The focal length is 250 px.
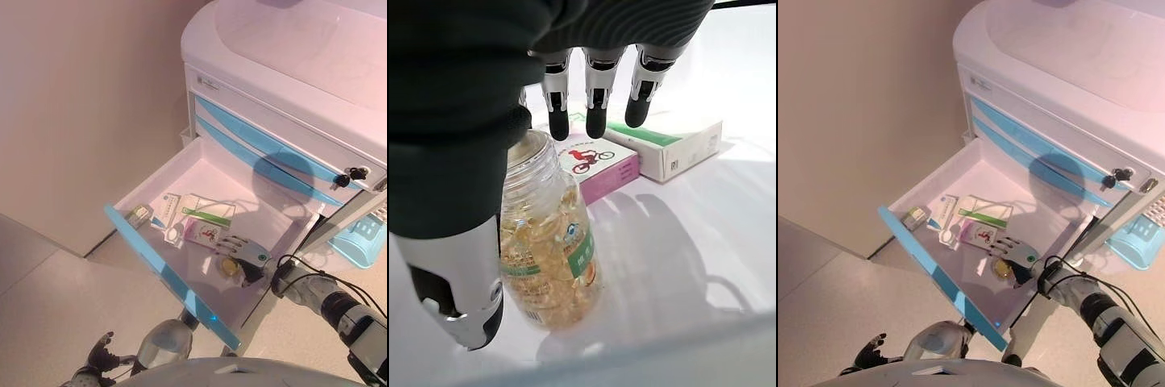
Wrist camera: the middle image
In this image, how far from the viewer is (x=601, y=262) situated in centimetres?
15.2

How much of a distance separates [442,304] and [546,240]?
0.138 feet

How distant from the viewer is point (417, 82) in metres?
0.04

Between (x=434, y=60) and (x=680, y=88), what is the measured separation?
0.42 meters

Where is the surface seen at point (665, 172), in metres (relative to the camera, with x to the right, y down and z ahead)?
(0.068, -0.017, 0.203)

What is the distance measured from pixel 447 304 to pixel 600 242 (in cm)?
10.9

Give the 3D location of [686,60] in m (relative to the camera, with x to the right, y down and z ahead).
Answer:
(0.157, -0.202, 0.380)

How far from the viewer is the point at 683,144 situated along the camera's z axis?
0.20 metres

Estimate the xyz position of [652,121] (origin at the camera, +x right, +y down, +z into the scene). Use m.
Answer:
(0.070, -0.073, 0.253)

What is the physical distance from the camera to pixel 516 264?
0.337 feet

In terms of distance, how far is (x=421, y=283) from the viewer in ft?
0.21

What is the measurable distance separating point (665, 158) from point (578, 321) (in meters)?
0.14

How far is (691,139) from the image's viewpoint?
207 millimetres

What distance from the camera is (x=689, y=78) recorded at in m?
0.39

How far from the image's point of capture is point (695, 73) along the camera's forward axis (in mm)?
386

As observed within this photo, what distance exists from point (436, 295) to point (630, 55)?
408mm

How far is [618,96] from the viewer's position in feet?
1.32
